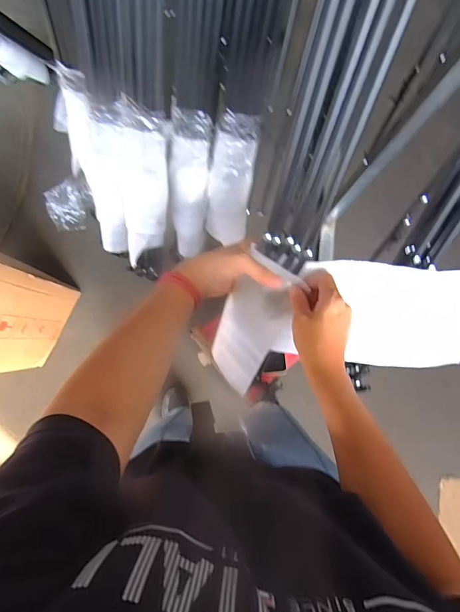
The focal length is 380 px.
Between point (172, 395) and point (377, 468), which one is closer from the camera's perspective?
point (377, 468)

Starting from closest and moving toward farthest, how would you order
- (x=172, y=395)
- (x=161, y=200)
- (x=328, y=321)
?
(x=328, y=321) → (x=161, y=200) → (x=172, y=395)

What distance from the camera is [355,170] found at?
1003 millimetres

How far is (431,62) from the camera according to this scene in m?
0.75

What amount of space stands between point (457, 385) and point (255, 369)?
1.23 meters

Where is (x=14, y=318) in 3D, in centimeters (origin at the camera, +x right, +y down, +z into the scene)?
(-54.0, 3.1, 94.5)

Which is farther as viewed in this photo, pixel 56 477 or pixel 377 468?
pixel 377 468

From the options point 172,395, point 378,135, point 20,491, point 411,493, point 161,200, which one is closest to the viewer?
point 20,491

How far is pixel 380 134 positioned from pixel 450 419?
3.390 feet

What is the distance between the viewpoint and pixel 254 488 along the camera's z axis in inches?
11.99

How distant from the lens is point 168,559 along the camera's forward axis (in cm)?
18.6

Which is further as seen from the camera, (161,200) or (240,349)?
(161,200)

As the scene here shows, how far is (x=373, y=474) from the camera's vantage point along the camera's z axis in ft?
1.11

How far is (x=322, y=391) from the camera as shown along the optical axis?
0.37 m

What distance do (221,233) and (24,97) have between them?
4.292ft

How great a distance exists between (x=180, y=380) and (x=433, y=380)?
93.6 cm

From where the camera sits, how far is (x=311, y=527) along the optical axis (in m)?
0.25

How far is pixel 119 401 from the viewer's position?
312 millimetres

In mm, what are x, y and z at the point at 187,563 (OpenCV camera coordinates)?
(-21, 128, 188)

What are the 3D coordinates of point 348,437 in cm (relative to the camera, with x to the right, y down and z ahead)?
(11.1, 12.3, 35.3)

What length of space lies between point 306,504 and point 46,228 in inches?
54.29

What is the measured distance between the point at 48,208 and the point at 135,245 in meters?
0.89

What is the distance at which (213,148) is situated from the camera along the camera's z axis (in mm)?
512
